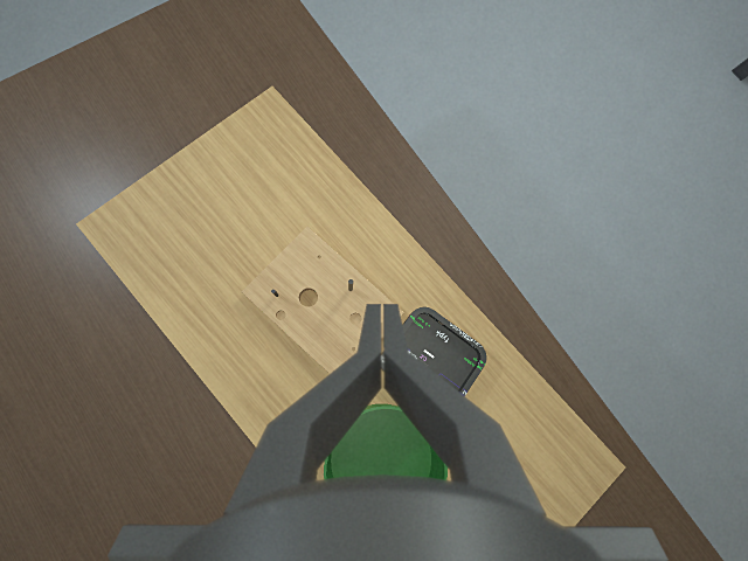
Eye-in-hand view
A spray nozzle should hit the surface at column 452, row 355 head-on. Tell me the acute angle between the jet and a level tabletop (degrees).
around 90°
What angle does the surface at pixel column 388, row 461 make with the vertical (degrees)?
around 90°
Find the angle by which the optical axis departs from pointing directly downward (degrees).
around 12°
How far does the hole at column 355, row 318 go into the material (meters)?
around 0.005 metres
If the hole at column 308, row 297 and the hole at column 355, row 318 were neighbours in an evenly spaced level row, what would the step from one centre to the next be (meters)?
around 0.062 metres
